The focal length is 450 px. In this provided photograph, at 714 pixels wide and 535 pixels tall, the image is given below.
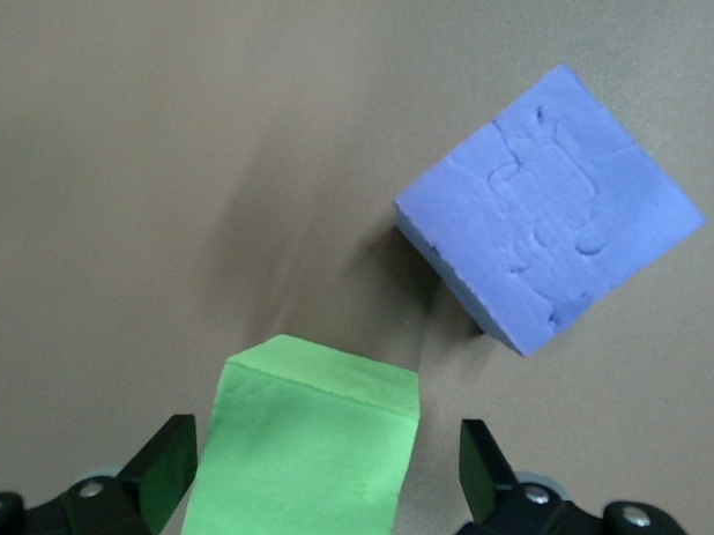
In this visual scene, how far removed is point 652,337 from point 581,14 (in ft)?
0.435

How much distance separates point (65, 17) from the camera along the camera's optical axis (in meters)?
0.206

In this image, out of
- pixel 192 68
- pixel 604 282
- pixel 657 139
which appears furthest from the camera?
pixel 192 68

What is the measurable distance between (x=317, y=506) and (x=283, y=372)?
4.0 cm

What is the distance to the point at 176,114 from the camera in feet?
0.654

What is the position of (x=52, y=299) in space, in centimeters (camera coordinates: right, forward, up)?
(-14.0, 20.5, -1.5)

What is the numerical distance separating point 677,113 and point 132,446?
26.9cm

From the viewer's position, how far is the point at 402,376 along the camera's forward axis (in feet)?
0.571

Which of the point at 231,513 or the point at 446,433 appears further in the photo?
the point at 446,433

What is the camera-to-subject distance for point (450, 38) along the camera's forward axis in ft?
0.608

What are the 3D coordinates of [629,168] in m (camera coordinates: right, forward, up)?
(0.074, 0.121, 0.027)

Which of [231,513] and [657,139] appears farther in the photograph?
[657,139]

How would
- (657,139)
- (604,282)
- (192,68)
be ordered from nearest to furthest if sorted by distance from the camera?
1. (604,282)
2. (657,139)
3. (192,68)

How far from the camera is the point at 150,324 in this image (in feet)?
0.653

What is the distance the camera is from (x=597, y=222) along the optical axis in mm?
122

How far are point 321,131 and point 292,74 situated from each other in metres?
0.028

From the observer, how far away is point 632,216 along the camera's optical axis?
12.1cm

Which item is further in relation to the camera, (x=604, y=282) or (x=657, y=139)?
(x=657, y=139)

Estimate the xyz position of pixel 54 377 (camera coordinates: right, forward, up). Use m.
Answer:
(-0.139, 0.204, -0.051)

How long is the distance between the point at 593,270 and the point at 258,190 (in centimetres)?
13.4

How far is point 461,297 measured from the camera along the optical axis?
0.533ft

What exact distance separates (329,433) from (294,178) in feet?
0.357

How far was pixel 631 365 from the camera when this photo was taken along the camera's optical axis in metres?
0.176
